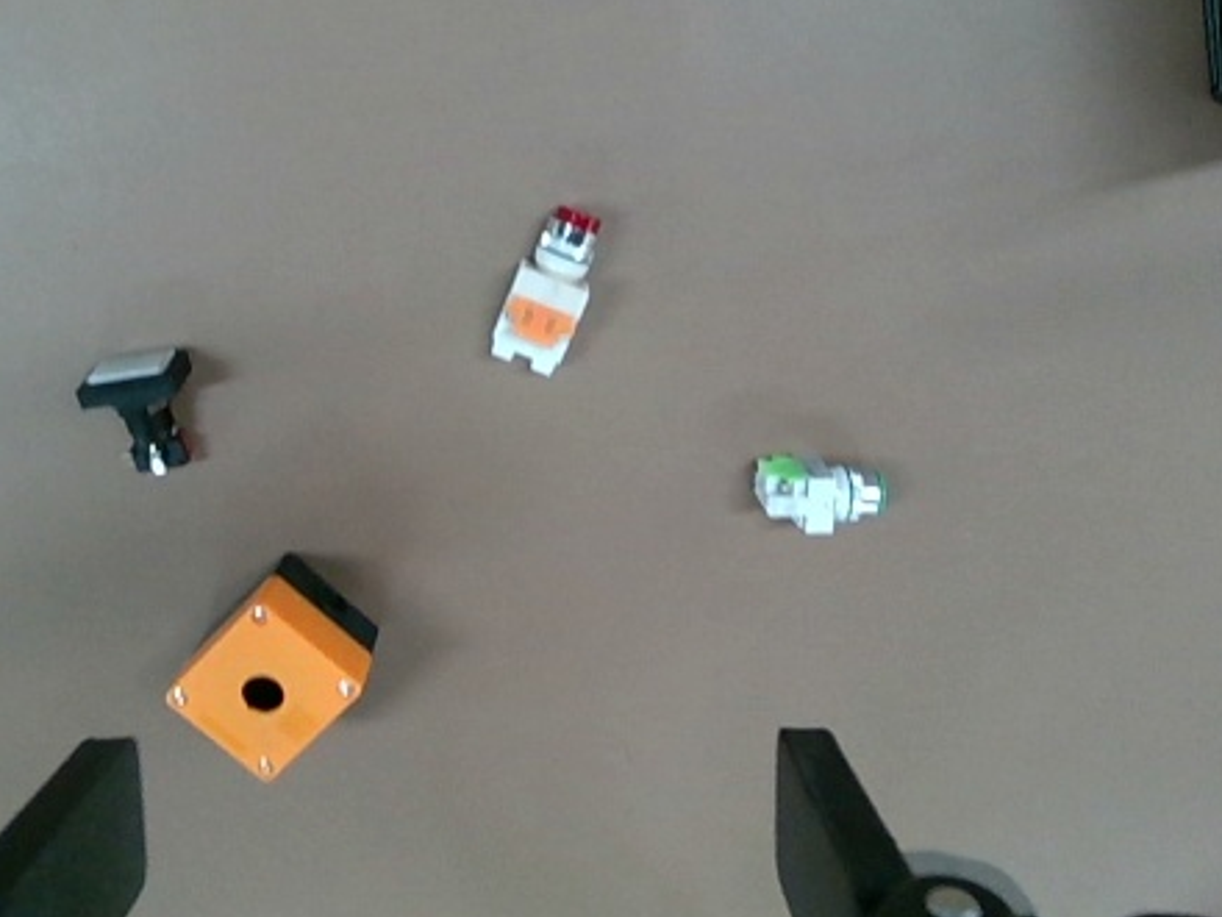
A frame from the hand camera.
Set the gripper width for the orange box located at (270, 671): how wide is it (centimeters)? 9.8 centimeters
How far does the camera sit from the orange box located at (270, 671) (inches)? 21.5 inches
